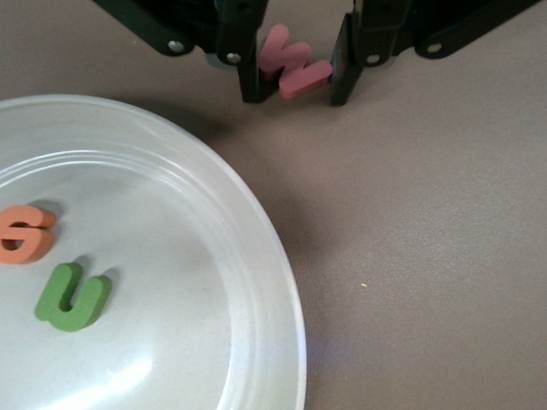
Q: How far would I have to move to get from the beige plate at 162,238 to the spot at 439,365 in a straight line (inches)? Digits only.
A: 5.1
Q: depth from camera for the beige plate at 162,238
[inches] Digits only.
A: 5.6
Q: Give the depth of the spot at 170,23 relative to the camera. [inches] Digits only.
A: 3.8
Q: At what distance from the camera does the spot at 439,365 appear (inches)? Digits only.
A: 5.4
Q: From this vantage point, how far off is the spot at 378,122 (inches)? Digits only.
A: 6.0
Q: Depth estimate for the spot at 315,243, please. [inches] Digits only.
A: 5.7
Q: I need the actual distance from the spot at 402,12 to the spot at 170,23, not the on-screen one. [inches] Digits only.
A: 2.6
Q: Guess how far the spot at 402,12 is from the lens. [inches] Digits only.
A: 3.4
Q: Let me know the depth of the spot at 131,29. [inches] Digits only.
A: 3.9
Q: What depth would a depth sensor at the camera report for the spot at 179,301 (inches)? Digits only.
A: 5.5
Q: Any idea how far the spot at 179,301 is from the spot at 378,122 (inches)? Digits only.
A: 4.7
